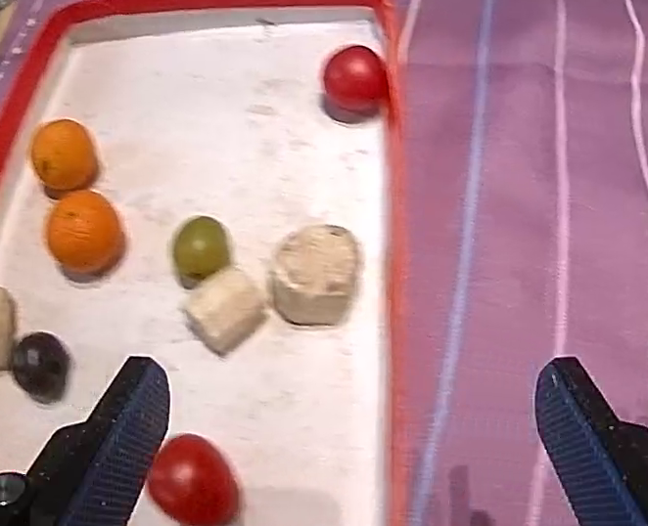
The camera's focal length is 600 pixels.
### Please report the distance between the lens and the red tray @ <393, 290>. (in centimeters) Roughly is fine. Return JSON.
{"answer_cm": 22}

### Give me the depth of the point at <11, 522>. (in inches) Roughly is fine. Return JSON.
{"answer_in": 3}

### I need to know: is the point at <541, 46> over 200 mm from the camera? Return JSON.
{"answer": true}

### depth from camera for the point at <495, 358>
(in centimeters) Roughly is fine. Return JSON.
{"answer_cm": 22}

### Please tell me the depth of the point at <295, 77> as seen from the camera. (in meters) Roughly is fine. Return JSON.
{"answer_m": 0.30}

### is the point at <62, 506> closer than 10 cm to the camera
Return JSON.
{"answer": true}

